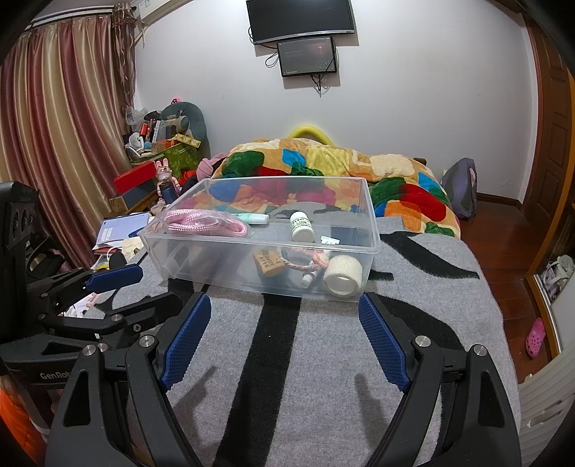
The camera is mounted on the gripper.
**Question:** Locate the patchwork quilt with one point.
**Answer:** (323,162)

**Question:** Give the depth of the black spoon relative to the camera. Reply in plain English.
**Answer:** I can't answer that: there isn't a black spoon in the photo.

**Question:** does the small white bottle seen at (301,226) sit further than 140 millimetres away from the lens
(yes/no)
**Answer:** yes

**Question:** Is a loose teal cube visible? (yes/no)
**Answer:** no

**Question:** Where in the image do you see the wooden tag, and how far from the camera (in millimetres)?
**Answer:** (267,262), 202 millimetres

